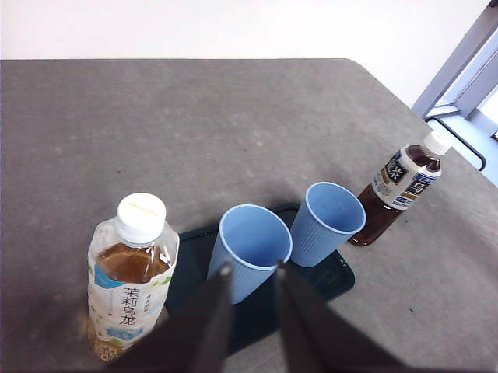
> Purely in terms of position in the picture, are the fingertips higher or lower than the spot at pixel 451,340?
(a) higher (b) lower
(a) higher
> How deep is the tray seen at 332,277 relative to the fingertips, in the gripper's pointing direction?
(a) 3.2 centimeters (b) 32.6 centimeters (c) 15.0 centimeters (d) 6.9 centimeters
(b) 32.6 centimeters
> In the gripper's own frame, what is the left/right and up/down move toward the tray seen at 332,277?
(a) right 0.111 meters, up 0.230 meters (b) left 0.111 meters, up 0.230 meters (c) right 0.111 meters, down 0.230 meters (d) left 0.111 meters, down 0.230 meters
(c) right 0.111 meters, down 0.230 meters
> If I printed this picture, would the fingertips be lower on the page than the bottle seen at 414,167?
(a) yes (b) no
(a) yes
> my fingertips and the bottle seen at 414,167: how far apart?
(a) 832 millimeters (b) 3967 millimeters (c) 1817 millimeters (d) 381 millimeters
(d) 381 millimeters
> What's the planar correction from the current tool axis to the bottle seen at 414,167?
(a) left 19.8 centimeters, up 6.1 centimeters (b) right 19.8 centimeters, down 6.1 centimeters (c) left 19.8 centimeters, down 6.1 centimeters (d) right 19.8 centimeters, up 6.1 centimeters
(b) right 19.8 centimeters, down 6.1 centimeters
